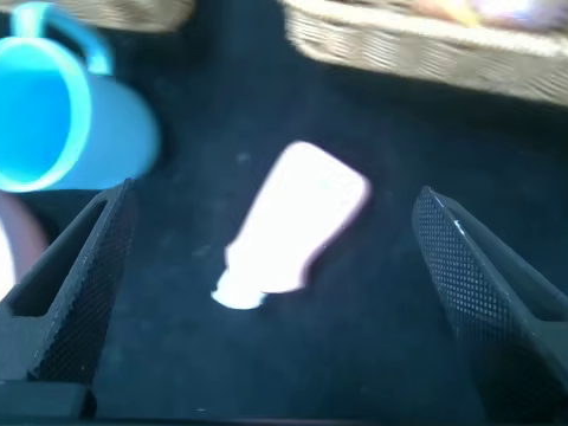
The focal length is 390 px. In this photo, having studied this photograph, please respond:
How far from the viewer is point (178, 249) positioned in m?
0.273

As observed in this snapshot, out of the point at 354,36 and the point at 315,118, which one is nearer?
the point at 354,36

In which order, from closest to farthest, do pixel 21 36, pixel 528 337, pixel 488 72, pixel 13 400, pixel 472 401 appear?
pixel 13 400
pixel 528 337
pixel 21 36
pixel 488 72
pixel 472 401

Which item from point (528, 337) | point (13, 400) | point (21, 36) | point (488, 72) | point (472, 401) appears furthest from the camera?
point (472, 401)

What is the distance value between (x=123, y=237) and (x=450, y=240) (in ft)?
0.306

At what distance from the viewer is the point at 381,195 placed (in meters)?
0.249

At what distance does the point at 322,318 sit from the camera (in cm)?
25.7

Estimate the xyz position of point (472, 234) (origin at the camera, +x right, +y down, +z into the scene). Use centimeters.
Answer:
(4.9, 0.6, 10.5)

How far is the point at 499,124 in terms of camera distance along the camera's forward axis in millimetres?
237

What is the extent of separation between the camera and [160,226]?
0.275 m

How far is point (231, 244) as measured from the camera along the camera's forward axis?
266mm

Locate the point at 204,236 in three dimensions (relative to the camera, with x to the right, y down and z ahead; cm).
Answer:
(-5.7, 1.6, 27.0)

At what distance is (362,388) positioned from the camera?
0.252m

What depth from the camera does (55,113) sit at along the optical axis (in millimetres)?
236

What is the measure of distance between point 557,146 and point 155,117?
0.254m

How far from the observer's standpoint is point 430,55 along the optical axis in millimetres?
210

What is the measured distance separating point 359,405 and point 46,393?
0.761ft

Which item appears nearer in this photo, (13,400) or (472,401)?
(13,400)

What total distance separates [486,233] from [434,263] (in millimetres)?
19

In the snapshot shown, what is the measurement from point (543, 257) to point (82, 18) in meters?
0.345

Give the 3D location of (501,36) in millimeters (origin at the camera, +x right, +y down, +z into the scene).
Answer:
(93, -76, 176)

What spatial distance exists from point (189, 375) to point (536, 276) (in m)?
0.243

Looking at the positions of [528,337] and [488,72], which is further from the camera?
[488,72]
